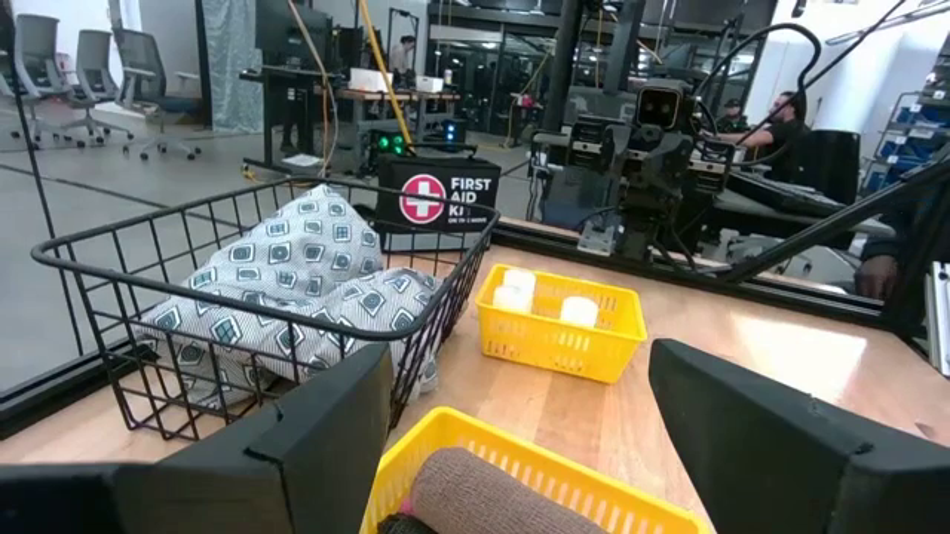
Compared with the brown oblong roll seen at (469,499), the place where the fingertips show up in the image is higher.
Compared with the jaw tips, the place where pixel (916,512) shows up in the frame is lower.
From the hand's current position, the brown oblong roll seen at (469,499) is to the left.
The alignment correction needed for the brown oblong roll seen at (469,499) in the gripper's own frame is 15 millimeters left and 132 millimeters down.
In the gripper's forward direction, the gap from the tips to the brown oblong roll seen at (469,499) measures 89 millimeters.
